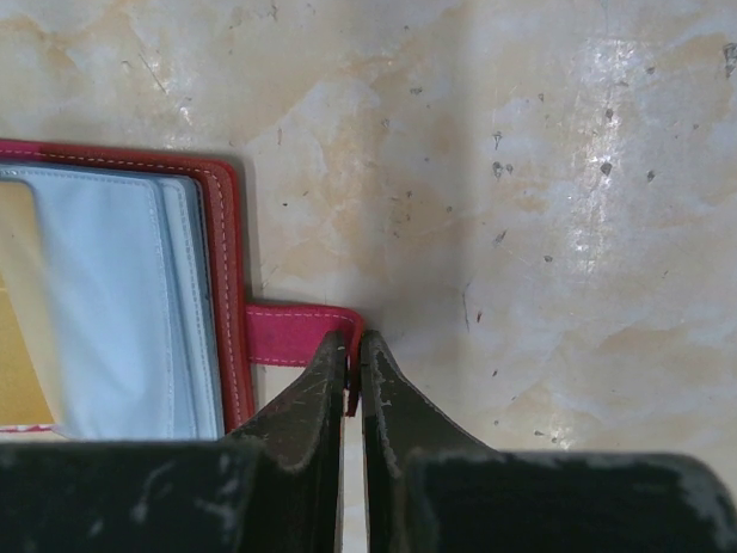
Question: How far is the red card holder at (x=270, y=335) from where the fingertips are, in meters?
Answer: Straight-line range from the fingertips to the red card holder at (x=270, y=335): 0.025 m.

